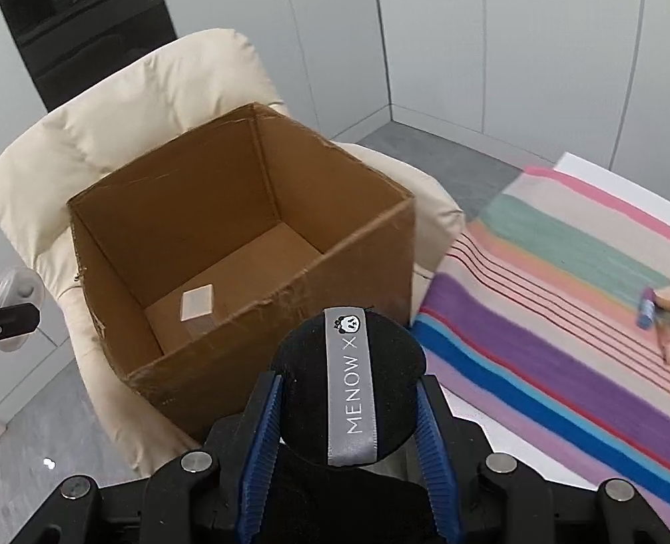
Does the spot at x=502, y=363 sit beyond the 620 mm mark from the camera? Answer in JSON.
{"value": false}
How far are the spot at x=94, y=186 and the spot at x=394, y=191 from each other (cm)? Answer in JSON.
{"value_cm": 35}
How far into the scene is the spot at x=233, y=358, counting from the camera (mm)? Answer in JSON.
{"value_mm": 295}
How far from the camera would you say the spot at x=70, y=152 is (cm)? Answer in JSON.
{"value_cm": 52}
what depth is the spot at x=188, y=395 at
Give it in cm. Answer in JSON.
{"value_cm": 29}
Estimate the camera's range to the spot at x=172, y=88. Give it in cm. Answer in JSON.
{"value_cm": 59}
